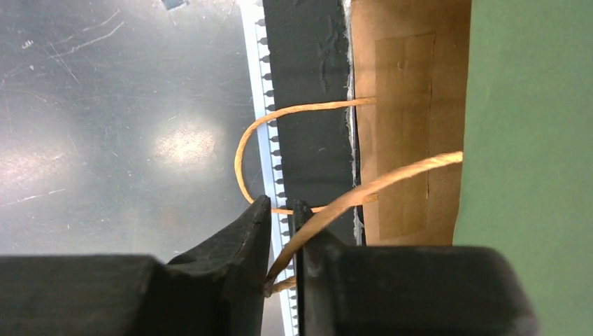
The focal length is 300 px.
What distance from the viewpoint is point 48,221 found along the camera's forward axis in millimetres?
209

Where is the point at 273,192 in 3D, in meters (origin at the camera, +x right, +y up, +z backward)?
(-0.015, -0.020, -0.224)

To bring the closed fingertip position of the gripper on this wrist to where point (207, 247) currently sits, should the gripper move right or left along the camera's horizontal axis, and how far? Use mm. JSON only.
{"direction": "left", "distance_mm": 18}

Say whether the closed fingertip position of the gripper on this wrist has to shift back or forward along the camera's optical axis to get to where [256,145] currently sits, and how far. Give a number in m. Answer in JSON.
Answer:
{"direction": "forward", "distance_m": 0.061}

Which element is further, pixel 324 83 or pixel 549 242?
pixel 324 83

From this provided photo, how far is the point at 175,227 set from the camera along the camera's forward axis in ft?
0.732

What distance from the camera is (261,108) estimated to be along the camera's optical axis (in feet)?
0.665

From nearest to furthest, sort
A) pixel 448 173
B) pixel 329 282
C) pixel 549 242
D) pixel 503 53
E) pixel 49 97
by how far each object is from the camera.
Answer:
1. pixel 329 282
2. pixel 503 53
3. pixel 549 242
4. pixel 49 97
5. pixel 448 173

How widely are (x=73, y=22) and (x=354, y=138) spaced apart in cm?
18.9

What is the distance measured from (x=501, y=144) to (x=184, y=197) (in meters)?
0.191

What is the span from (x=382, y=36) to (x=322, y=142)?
80 mm

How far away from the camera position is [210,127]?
20.2 centimetres

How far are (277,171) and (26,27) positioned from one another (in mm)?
171

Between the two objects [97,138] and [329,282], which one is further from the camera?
[97,138]

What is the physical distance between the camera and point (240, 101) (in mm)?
199

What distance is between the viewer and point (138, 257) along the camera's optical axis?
0.034 meters

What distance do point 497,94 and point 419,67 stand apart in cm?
11.2

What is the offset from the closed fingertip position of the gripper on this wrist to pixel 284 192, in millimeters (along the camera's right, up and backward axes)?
(0, -2, -75)

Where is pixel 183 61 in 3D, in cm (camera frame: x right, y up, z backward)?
(-6.9, 6.5, -18.7)

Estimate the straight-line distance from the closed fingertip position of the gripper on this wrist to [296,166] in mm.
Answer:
72

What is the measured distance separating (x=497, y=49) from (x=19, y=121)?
0.256m

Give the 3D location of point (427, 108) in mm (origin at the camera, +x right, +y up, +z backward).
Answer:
(97, 42, -215)

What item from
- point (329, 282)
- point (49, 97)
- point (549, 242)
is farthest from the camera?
point (49, 97)

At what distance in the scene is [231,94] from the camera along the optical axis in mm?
197

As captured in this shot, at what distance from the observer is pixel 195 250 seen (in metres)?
0.083

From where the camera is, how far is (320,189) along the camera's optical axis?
0.227 metres

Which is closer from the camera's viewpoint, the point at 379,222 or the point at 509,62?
the point at 509,62
